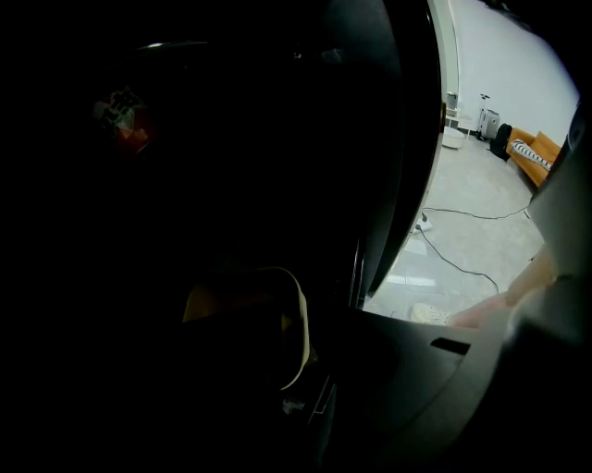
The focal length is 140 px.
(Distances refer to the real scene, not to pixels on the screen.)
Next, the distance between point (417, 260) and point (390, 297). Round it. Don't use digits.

thirty-five centimetres

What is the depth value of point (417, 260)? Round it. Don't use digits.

eighty centimetres

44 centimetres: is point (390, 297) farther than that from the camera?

yes

